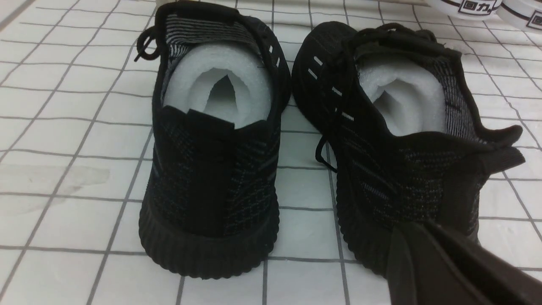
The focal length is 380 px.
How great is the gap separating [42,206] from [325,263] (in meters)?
0.19

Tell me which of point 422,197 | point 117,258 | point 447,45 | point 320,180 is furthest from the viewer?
point 447,45

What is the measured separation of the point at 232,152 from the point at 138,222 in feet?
0.35

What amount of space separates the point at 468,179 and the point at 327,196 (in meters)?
0.11

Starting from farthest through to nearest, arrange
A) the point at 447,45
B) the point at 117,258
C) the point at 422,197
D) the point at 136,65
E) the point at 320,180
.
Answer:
the point at 447,45, the point at 136,65, the point at 320,180, the point at 117,258, the point at 422,197

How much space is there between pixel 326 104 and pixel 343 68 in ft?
0.15

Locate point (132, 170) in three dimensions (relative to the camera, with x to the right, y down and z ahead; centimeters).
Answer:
(-10.6, 1.0, 29.1)

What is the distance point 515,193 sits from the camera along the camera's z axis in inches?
11.88

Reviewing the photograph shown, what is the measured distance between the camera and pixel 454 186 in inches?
7.55

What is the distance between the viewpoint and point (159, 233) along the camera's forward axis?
22.2 centimetres

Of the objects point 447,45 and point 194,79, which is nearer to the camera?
point 194,79

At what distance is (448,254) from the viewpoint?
0.311ft

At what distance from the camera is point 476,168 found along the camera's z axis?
180 mm

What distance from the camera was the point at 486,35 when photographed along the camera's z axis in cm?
50.4

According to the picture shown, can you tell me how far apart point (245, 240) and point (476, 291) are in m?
0.15

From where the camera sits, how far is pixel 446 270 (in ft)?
0.28

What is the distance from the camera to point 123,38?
16.75 inches

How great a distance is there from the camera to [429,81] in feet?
0.85

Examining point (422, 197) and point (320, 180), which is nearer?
point (422, 197)

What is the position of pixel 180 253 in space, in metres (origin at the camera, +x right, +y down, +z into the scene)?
(-0.053, 0.055, 0.218)

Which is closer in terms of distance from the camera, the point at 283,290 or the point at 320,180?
the point at 283,290

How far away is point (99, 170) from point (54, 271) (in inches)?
3.31

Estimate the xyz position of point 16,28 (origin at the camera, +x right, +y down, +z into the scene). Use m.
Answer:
(-0.285, -0.143, 0.425)
